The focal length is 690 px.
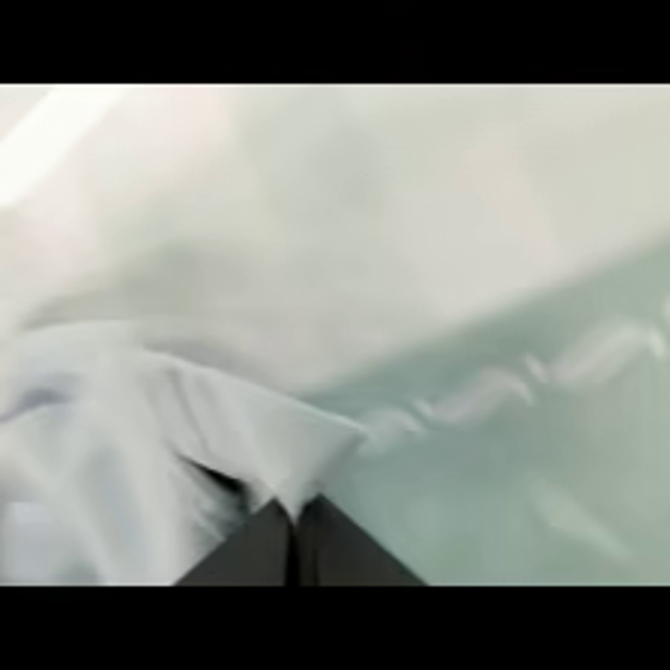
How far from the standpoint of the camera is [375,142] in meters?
0.210

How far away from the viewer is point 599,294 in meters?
0.179

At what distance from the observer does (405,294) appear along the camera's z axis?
0.695ft

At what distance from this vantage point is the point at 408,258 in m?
0.210

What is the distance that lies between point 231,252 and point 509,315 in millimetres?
104

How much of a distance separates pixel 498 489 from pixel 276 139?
5.27 inches

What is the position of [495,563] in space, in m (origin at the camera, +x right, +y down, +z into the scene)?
(0.062, 0.058, 0.208)

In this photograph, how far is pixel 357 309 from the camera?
22.2cm

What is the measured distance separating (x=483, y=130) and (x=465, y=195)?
1.8 cm

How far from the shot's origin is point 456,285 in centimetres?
20.2

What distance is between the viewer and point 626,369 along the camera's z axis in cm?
17.9

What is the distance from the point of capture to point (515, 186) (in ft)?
0.615

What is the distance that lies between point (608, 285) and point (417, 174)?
0.063 meters

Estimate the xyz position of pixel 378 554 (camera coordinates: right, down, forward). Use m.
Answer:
(0.019, 0.039, 0.146)

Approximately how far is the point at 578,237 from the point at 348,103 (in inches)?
3.22

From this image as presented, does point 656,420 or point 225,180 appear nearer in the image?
point 656,420

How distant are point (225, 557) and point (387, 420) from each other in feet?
0.309

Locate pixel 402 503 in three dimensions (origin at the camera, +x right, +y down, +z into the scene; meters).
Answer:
(0.036, 0.043, 0.224)

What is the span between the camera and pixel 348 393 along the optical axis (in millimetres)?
230
